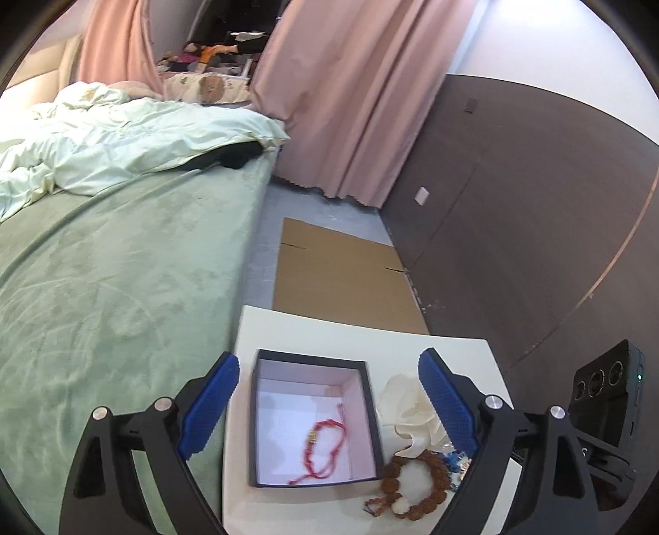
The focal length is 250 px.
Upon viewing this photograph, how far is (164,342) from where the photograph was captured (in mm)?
229

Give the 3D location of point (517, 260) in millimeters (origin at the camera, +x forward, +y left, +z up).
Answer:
(702, -657, 75)

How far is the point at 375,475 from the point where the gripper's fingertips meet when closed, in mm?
135

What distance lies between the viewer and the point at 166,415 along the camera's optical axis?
2.35 inches

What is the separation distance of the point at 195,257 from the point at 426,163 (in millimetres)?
1423

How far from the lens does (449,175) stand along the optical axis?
1111 mm

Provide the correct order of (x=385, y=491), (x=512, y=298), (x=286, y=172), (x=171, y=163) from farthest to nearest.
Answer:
(x=286, y=172)
(x=512, y=298)
(x=171, y=163)
(x=385, y=491)

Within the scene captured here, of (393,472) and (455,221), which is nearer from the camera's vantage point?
(393,472)

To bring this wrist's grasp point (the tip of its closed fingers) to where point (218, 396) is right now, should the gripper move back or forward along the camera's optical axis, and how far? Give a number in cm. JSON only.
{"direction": "back", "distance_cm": 4.7}

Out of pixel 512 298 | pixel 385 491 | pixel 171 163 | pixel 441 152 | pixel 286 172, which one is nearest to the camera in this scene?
pixel 385 491

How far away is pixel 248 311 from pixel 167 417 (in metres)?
0.25

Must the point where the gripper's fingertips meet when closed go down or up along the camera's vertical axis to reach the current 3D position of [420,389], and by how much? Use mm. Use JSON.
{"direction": "down", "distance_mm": 39}

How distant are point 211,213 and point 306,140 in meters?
1.18

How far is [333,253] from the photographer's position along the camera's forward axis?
4.166 feet

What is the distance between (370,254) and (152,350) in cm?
126.8

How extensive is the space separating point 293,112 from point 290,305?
116.4cm

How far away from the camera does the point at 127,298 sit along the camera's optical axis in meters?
0.24

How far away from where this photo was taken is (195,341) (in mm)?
250

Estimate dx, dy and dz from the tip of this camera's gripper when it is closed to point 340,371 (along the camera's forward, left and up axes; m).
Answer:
(0.112, -0.011, -0.054)

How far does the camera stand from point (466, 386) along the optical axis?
0.257 feet

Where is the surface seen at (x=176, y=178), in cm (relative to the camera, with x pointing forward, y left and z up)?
(44.5, 33.3, 22.6)

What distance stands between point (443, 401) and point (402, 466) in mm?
205

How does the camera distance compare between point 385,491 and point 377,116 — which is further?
point 377,116

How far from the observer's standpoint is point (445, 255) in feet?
3.56

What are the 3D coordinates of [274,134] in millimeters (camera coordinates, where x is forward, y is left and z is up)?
(688, 173, 464)

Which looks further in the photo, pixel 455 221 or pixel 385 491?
pixel 455 221

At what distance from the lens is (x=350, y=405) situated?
0.24m
